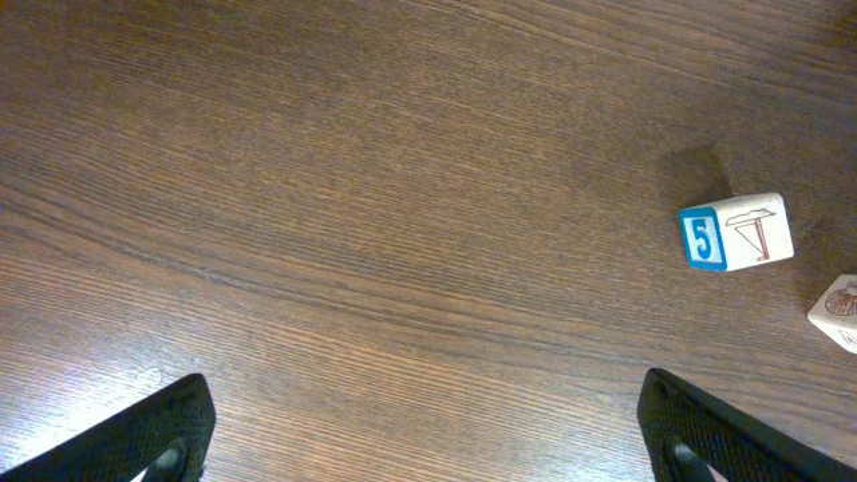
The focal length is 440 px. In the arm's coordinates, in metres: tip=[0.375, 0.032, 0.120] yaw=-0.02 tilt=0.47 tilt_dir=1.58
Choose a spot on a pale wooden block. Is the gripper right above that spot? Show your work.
Pale wooden block: at (832, 315)
Going straight down, the gripper lands at: (431, 310)
Gap right in the image ≈ 0.197 m
Gap up in the image ≈ 0.002 m
Image right, in the arm's axes = (cos(yaw), sin(yaw)) = (cos(-0.02), sin(-0.02)) = (1.000, -0.020)
Image up, in the arm's axes = (-sin(yaw), cos(yaw)) = (0.020, 1.000)
Move = gap right × image right + gap up × image up = 0.197 × (1.000, -0.020) + 0.002 × (0.020, 1.000) = (0.197, -0.002) m
Target = tip + move = (0.375, 0.032) + (0.197, -0.002) = (0.572, 0.030) m
Distance to move = √(0.197² + (-0.002)²) = 0.197 m
Lined up (within 0.02 m)? 0.197 ≥ 0.02, so no
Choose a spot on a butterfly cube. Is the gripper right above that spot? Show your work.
Butterfly cube: at (737, 233)
Going straight down, the gripper lands at: (431, 310)
Gap right in the image ≈ 0.137 m
Gap up in the image ≈ 0.041 m
Image right, in the arm's axes = (cos(yaw), sin(yaw)) = (cos(-0.02), sin(-0.02)) = (1.000, -0.020)
Image up, in the arm's axes = (-sin(yaw), cos(yaw)) = (0.020, 1.000)
Move = gap right × image right + gap up × image up = 0.137 × (1.000, -0.020) + 0.041 × (0.020, 1.000) = (0.138, 0.038) m
Target = tip + move = (0.375, 0.032) + (0.138, 0.038) = (0.513, 0.070) m
Distance to move = √(0.138² + 0.038²) = 0.143 m
Lined up (within 0.02 m)? 0.143 ≥ 0.02, so no
